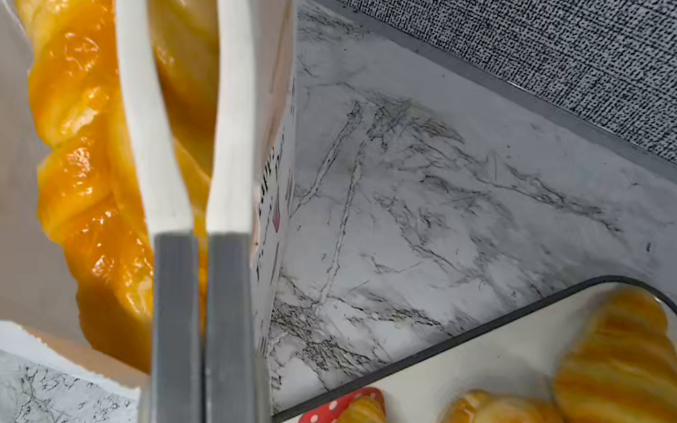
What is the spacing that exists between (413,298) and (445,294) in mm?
27

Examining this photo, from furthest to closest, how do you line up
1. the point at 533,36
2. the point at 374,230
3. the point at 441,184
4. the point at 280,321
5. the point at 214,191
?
the point at 533,36, the point at 441,184, the point at 374,230, the point at 280,321, the point at 214,191

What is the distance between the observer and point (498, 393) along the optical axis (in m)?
0.387

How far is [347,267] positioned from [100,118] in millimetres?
326

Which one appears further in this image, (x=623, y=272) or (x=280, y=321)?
(x=623, y=272)

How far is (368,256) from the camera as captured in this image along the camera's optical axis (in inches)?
16.73

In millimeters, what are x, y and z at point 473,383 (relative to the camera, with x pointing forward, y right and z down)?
(384, 97, 124)

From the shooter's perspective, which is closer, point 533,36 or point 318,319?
point 318,319

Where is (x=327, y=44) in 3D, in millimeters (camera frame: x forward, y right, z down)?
(522, -19, -172)

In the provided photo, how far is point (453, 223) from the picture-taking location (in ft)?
1.475

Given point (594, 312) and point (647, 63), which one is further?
point (647, 63)

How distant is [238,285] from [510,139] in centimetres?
45.9

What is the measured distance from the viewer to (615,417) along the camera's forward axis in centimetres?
35.3

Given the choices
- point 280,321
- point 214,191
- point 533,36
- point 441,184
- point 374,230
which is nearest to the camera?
point 214,191

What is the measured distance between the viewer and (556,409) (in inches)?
14.77

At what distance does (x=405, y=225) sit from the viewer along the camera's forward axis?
0.442 metres

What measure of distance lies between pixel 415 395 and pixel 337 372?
0.060 meters

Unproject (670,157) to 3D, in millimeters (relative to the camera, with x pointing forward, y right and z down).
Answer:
(522, 291, -45)

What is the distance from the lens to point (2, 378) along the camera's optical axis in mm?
332

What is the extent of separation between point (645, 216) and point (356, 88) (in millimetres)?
269

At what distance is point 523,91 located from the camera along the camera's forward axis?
533 millimetres

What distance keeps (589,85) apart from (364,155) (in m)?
0.216

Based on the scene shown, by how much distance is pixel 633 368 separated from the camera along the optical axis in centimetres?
36.6
